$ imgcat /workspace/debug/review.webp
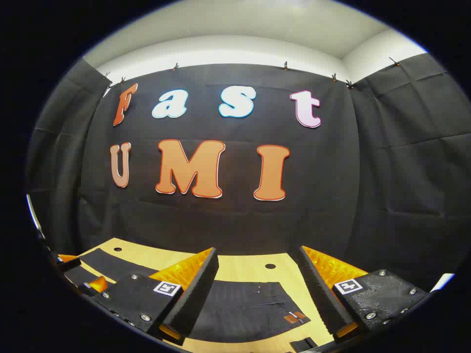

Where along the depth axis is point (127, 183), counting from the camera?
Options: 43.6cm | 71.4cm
71.4cm
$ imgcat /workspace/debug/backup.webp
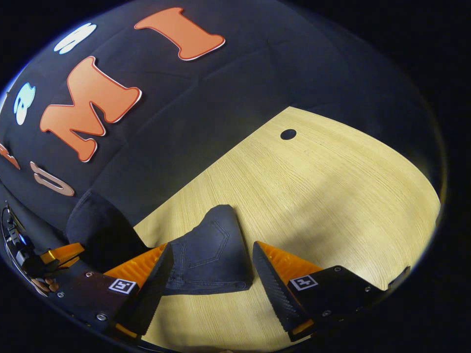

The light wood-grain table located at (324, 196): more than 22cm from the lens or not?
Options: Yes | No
Yes
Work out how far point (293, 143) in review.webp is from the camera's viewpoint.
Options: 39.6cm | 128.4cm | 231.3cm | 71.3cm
71.3cm
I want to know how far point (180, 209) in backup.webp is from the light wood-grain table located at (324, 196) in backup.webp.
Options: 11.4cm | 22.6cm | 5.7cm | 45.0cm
45.0cm
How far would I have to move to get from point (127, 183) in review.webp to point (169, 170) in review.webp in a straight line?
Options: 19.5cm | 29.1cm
29.1cm
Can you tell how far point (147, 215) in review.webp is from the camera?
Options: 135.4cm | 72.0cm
72.0cm
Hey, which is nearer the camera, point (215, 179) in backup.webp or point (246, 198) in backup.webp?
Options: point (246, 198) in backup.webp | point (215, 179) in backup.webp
point (246, 198) in backup.webp
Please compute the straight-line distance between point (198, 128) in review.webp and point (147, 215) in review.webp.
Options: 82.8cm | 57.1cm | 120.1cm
57.1cm
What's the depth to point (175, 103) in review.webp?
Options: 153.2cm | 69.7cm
69.7cm
